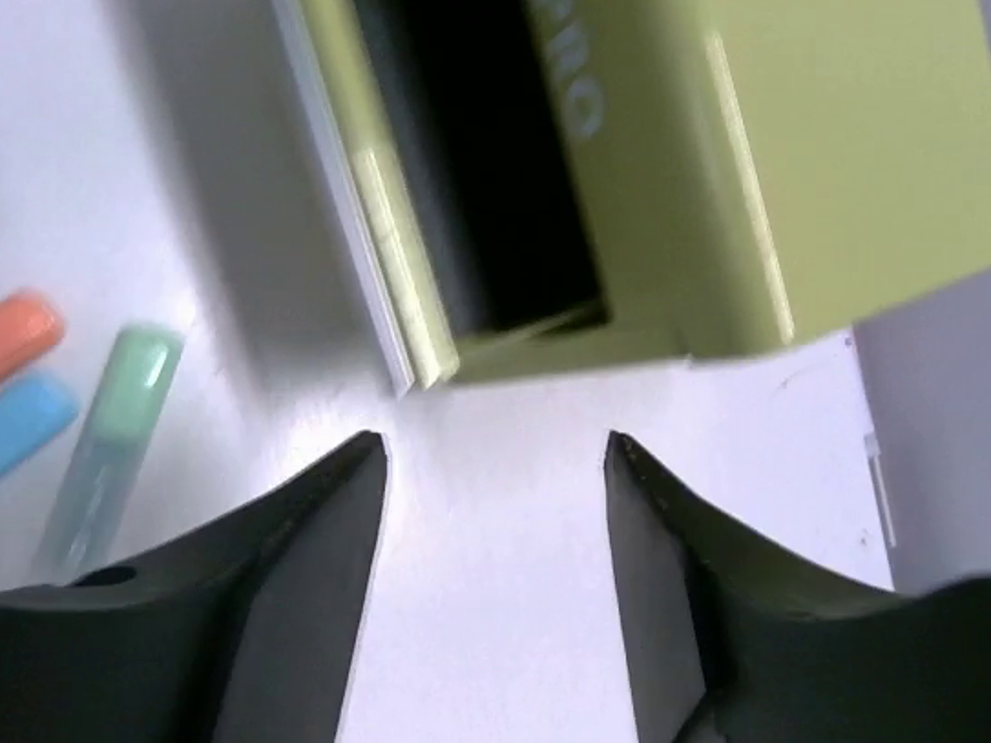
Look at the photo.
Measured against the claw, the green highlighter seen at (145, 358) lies left.
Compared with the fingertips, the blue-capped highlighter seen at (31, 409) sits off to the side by 17.9 centimetres to the left.
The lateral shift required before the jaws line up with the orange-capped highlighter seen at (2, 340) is 18.8 centimetres to the left.
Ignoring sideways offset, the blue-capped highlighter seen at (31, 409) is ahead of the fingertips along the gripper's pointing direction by 7.4 centimetres.
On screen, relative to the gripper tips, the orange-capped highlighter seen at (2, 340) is higher.
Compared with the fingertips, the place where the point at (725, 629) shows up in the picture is lower.
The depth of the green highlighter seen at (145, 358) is 29.9 centimetres.
